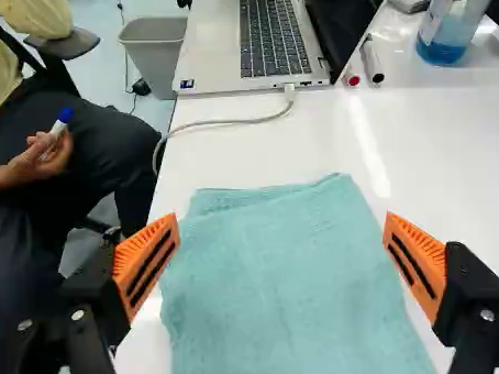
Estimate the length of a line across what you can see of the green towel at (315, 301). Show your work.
True size ≈ 18.4 cm
Opposite edges: (161, 319), (403, 292)
Size in pixels = √((403 − 161)² + (319 − 292)²) = 244 px
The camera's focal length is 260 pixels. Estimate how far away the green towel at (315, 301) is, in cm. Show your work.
Depth = focal length × true size ÷ size in pixels = 260 × 18.4 ÷ 244 = 19.6 cm
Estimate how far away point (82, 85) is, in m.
1.66
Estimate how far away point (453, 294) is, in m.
0.11
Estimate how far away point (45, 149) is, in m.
0.46
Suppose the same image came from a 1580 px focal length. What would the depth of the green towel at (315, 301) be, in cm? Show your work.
Depth = focal length × true size ÷ size in pixels = 1580 × 18.4 ÷ 244 = 119.1 cm
